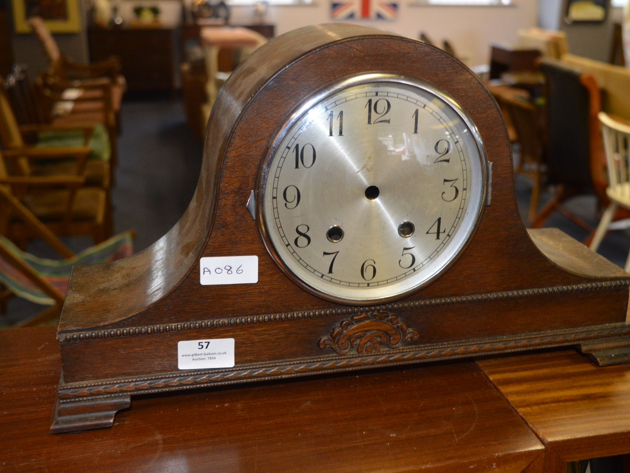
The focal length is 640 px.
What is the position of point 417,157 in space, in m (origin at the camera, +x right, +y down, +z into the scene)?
(0.14, -0.11, 0.88)

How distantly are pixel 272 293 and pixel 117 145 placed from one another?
5.83 metres

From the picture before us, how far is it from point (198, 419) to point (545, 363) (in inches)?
22.0

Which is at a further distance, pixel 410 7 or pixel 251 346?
pixel 410 7

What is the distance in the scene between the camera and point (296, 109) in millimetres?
823

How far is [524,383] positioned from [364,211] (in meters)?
0.38

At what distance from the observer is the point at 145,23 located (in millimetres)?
8327

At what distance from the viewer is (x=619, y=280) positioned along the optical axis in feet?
3.37

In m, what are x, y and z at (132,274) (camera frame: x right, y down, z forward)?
(-0.28, 0.06, 1.00)

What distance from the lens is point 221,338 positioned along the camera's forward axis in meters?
0.91

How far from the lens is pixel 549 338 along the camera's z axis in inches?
40.6

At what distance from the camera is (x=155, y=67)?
8411 millimetres

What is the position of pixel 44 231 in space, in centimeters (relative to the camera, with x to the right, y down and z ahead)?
(-104, -2, 250)

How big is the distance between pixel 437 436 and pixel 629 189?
2.73 m

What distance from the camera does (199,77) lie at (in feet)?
20.0

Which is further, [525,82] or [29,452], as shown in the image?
[525,82]

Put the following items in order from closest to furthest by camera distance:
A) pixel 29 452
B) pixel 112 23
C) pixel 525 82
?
pixel 29 452 → pixel 525 82 → pixel 112 23

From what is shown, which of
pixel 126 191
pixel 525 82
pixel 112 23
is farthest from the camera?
pixel 112 23

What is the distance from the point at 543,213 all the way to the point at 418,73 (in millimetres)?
3249

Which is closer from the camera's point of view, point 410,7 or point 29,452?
point 29,452

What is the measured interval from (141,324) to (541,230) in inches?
30.0

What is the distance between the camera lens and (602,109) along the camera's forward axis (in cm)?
470

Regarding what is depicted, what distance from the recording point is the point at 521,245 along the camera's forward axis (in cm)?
98
